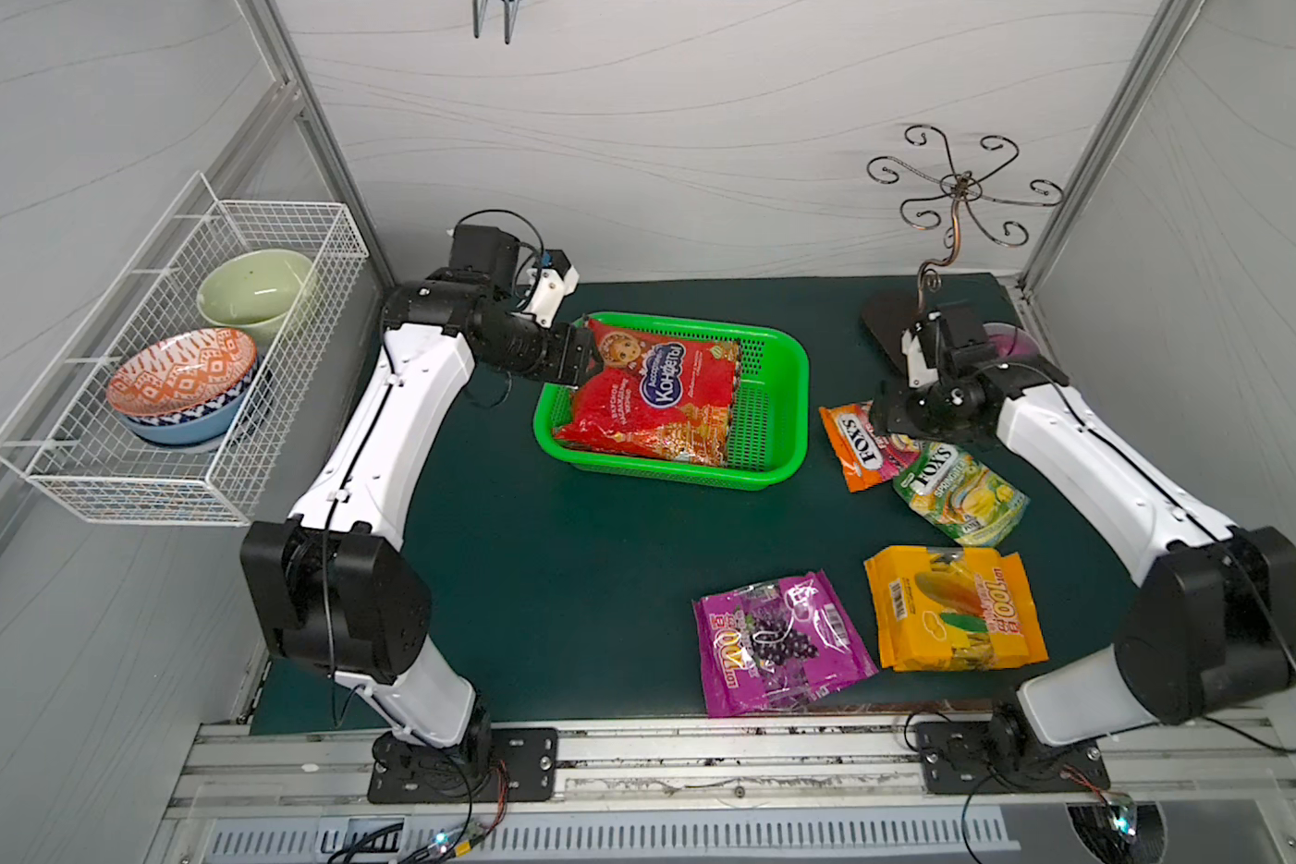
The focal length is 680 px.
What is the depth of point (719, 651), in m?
0.781
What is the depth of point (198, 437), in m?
0.594
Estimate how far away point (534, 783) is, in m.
0.738
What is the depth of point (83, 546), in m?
0.627
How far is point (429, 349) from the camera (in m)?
0.539
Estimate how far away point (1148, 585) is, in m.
0.456
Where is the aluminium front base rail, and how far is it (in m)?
(280, 764), 0.763 m
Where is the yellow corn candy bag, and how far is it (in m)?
(937, 608), 0.808 m
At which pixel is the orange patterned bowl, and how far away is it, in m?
(180, 371), 0.648 m
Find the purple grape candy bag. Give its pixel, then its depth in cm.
(782, 643), 78.5 cm
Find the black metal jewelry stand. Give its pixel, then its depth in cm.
(960, 189), 91.7 cm
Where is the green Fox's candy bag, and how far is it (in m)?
(960, 494), 0.936 m
